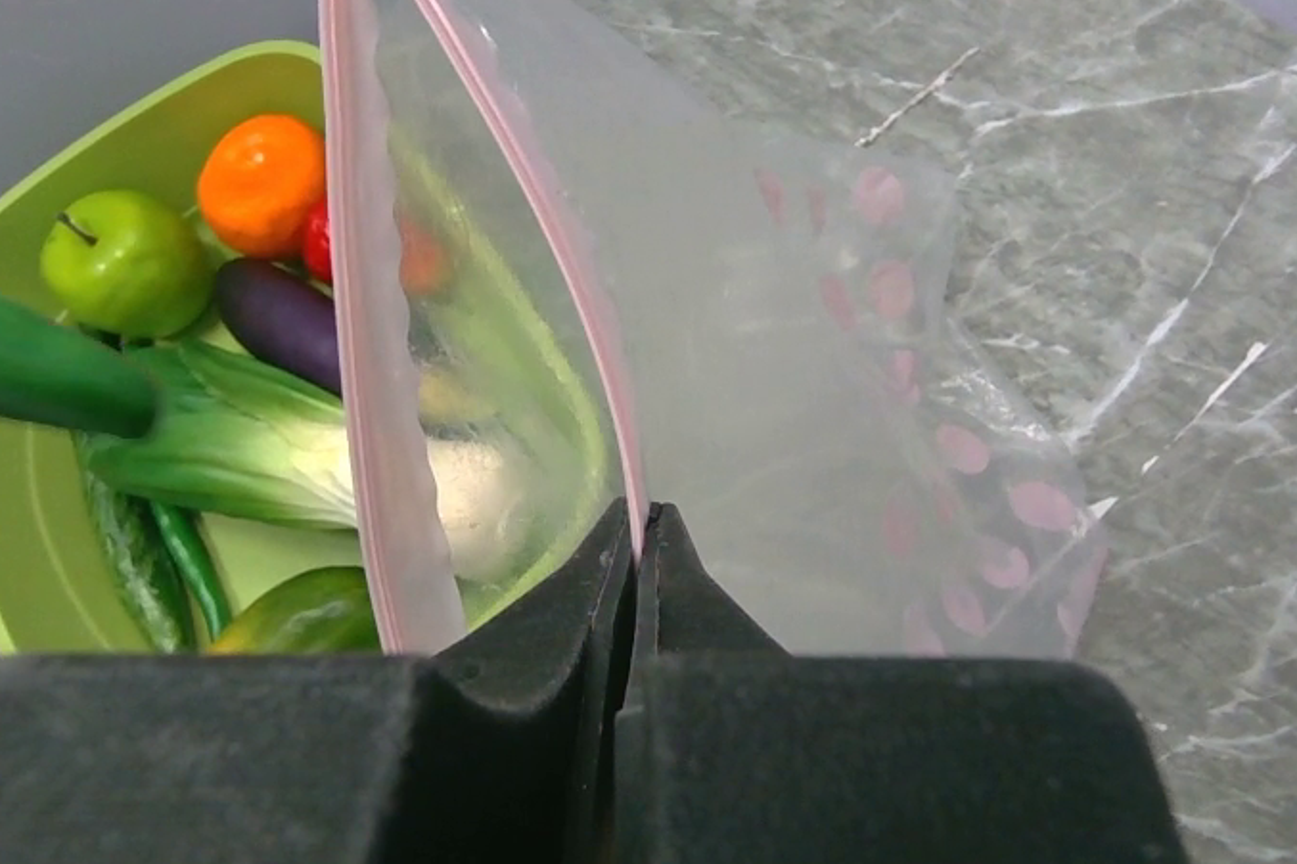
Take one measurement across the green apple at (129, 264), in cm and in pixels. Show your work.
True size ≈ 7.7 cm
Edges: (107, 330), (152, 196)
Size in the image = √((152 − 107)² + (330 − 196)²) = 141 px
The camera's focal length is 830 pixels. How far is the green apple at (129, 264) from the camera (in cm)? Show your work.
Distance = focal length × true size / size in the image = 830 × 7.7 / 141 = 45.3 cm
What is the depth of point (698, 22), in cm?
51.4
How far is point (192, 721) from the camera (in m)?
0.032
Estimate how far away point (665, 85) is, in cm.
50.3
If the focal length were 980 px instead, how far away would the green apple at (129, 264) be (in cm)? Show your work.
Distance = focal length × true size / size in the image = 980 × 7.7 / 141 = 53.5 cm
